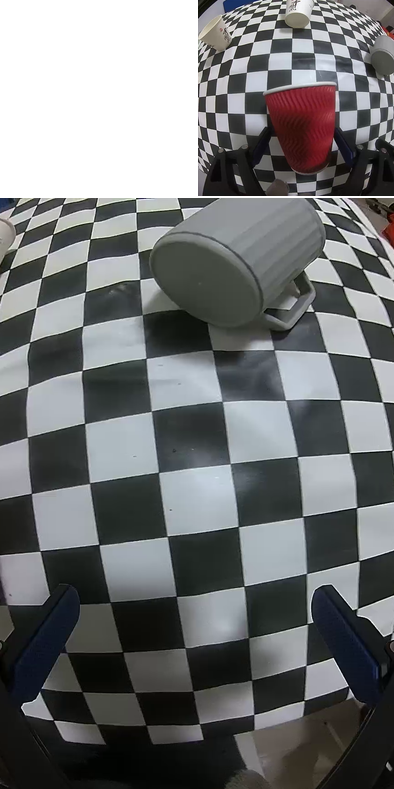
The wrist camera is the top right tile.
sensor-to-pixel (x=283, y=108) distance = 76 millimetres
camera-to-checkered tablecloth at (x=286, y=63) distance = 163 millimetres
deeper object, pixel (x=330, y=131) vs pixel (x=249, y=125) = pixel (x=249, y=125)
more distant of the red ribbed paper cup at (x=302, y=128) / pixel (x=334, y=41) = pixel (x=334, y=41)
